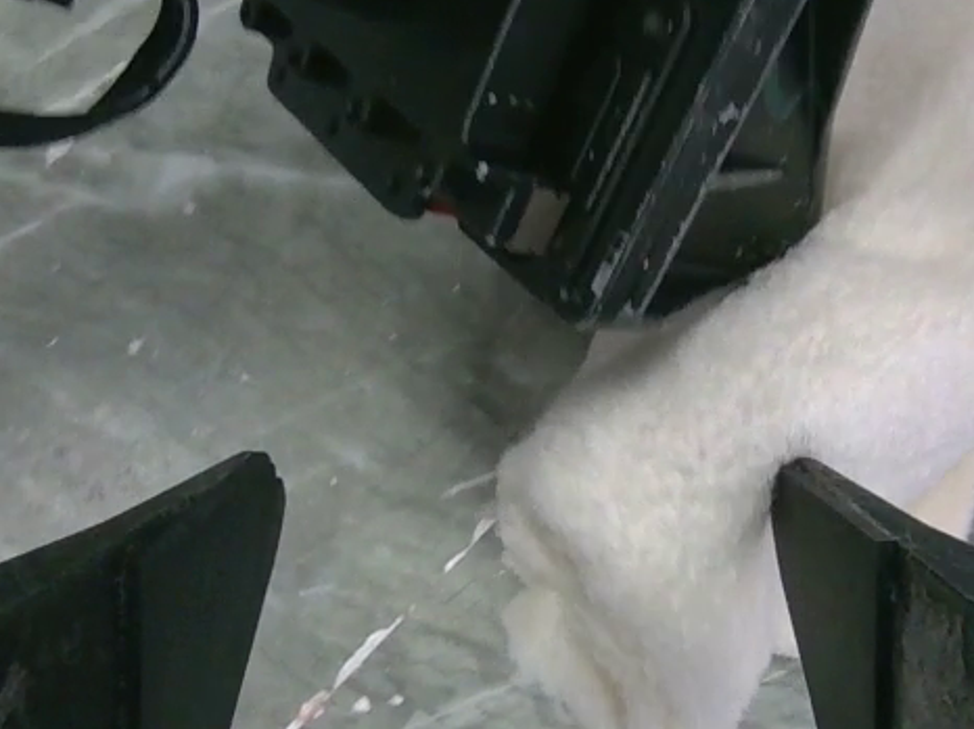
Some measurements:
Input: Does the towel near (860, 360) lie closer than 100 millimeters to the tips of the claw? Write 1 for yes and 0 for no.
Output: 1
